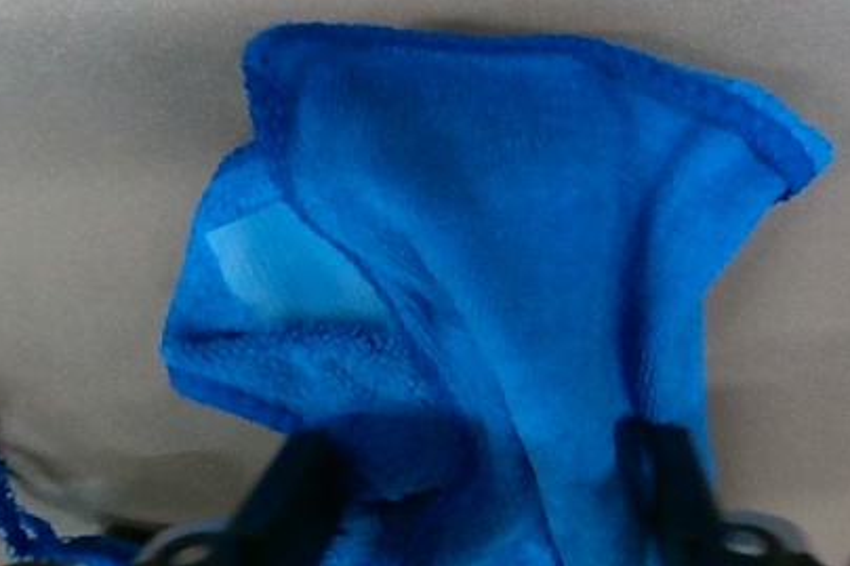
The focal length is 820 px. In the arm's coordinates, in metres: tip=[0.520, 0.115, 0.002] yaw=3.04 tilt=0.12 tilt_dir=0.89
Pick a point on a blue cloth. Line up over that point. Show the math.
Blue cloth: at (457, 253)
Where the gripper would land: (490, 463)
Gap right in the image ≈ -0.001 m
Gap up in the image ≈ 0.052 m
Image right, in the arm's axes = (cos(yaw), sin(yaw)) = (cos(3.04), sin(3.04)) = (-0.995, 0.101)
Image up, in the arm's axes = (-sin(yaw), cos(yaw)) = (-0.101, -0.995)
Move = gap right × image right + gap up × image up = -0.001 × (-0.995, 0.101) + 0.052 × (-0.101, -0.995) = (-0.004, -0.052) m
Target = tip + move = (0.520, 0.115) + (-0.004, -0.052) = (0.516, 0.063) m
Distance to move = √((-0.004)² + (-0.052)²) = 0.052 m
Lined up already (within 0.02 m)? 0.052 ≥ 0.02, so no
